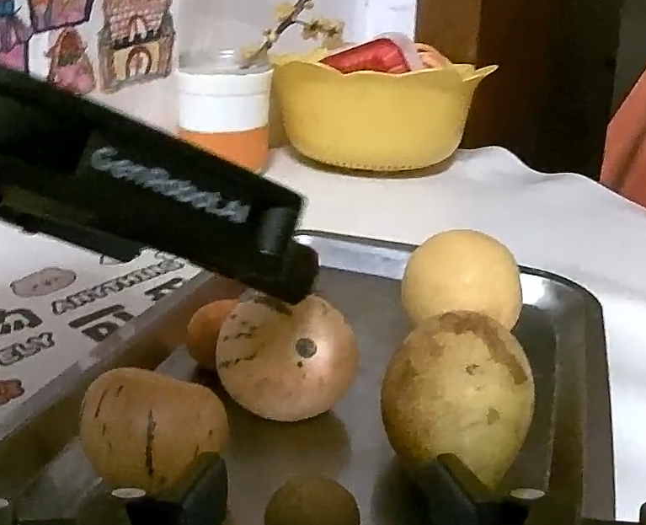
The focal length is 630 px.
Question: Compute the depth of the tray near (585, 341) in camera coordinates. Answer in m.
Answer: 0.274 m

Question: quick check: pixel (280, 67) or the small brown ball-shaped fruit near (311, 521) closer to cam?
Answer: The small brown ball-shaped fruit near (311, 521)

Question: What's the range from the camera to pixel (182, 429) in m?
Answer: 0.173 m

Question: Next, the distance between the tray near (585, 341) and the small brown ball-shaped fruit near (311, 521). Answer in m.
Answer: 0.173 m

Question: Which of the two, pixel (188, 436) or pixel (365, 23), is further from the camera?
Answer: Pixel (365, 23)

